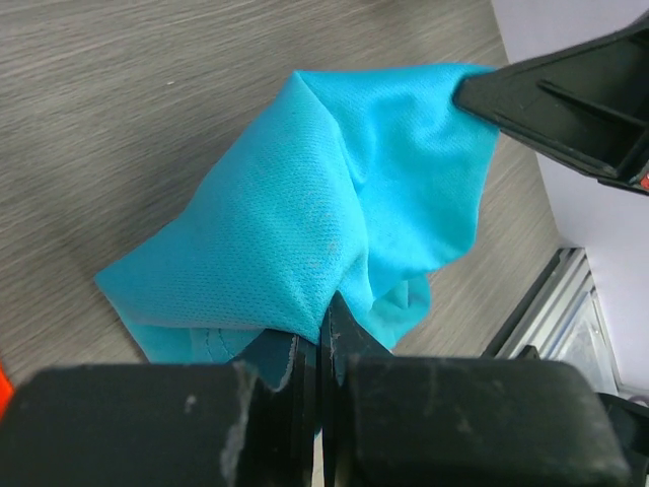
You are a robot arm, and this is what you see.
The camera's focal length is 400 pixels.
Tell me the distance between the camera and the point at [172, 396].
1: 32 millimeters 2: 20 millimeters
1: 32 millimeters
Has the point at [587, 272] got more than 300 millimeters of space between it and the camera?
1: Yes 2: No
1: Yes
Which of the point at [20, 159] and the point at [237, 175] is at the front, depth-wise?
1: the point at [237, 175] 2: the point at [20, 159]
1: the point at [237, 175]
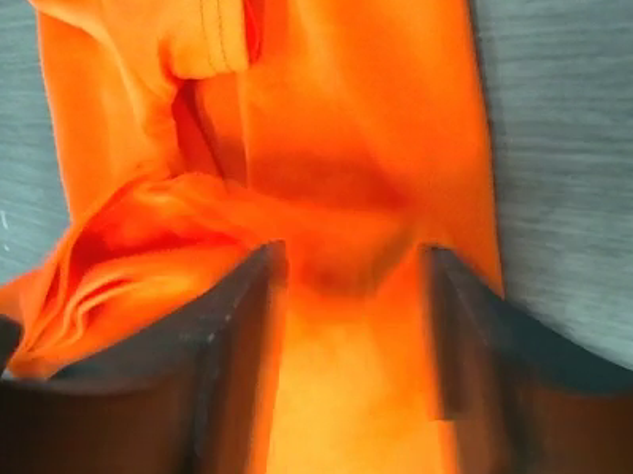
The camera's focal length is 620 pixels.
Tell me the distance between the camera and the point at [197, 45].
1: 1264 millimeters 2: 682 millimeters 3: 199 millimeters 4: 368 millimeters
3: 199 millimeters
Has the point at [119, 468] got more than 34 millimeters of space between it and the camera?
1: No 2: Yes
2: Yes
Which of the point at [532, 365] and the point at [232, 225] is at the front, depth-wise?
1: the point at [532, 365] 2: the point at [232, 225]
1: the point at [532, 365]
